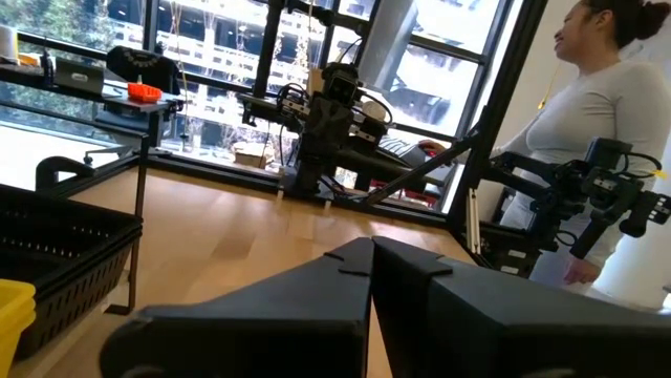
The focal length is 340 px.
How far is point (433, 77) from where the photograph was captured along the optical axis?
2755mm

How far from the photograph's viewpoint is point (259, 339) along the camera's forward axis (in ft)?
0.117

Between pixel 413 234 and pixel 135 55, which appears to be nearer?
pixel 413 234

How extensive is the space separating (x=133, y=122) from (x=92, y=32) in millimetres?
852

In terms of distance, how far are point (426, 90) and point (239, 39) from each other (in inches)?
60.95

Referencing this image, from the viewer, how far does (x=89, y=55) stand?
2652 mm

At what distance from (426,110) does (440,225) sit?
2234 mm

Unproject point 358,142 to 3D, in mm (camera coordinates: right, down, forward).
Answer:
(59, -146, 1013)

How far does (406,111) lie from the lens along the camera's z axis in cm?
282.9

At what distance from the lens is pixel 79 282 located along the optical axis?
24.3 cm

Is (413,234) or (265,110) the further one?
(265,110)

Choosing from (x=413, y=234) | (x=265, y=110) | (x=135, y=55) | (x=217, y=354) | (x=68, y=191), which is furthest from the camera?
(x=135, y=55)

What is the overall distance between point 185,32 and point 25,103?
1247 mm

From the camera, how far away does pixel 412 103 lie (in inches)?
110.65

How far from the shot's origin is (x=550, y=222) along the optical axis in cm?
76.4

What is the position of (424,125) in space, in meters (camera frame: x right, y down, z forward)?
(0.723, -0.554, 2.854)

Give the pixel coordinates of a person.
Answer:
(587, 116)

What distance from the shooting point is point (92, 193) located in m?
0.524
